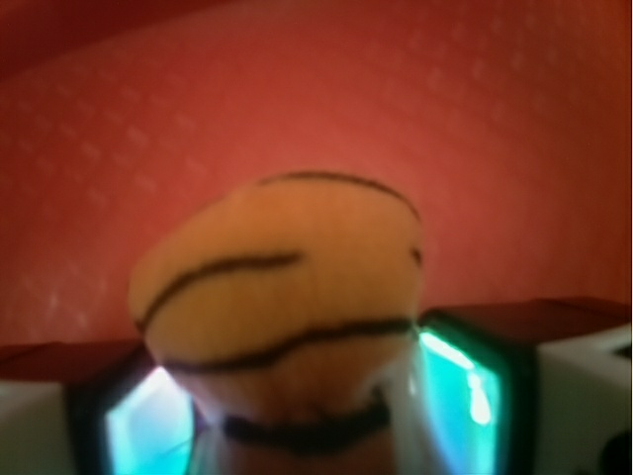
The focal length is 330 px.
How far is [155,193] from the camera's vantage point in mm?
82
